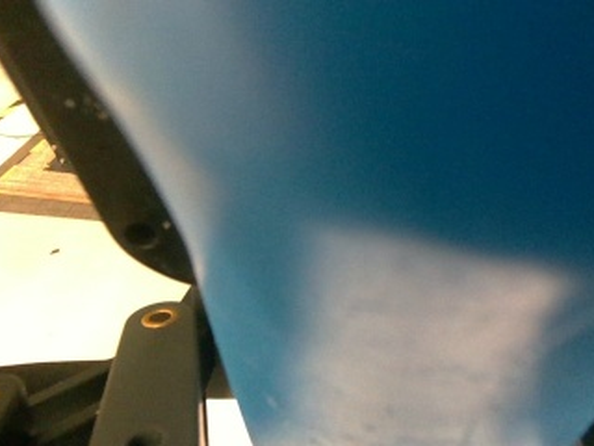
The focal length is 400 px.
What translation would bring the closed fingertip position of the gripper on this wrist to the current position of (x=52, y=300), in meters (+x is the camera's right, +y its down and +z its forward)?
(-0.719, 0.216, 1.102)

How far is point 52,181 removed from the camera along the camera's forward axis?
1.621 metres

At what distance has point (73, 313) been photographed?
1178 mm

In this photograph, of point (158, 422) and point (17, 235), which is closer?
point (158, 422)

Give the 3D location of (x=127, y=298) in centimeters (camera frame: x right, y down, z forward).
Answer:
(-48.8, 21.8, 120.3)

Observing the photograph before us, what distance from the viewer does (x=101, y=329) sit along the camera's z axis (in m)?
1.133

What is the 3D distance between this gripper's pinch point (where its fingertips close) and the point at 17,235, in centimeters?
161.0

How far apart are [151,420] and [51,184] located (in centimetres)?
180.2

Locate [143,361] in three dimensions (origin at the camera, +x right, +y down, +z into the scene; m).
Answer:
(-0.025, 0.023, 0.068)

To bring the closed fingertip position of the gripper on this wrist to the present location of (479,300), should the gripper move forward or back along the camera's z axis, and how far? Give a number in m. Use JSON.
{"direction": "back", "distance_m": 0.055}

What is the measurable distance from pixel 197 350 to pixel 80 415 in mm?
20

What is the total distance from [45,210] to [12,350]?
562 millimetres

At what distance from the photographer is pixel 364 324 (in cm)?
6.3

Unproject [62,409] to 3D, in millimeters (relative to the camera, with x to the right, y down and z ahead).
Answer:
(-38, 30, 68)

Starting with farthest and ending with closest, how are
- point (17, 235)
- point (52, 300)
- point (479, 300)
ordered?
1. point (17, 235)
2. point (52, 300)
3. point (479, 300)

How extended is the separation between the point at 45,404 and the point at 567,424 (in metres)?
0.085

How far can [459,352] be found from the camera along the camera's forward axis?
0.202ft

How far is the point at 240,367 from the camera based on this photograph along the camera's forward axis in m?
0.078

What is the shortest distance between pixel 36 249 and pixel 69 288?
0.236 meters

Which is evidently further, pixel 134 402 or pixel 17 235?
pixel 17 235

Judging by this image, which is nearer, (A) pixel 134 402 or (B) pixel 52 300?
(A) pixel 134 402

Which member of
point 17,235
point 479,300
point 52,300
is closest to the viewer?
point 479,300

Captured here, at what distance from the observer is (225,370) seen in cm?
7.9

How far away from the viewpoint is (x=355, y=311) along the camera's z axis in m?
0.062

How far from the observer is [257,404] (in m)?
0.082
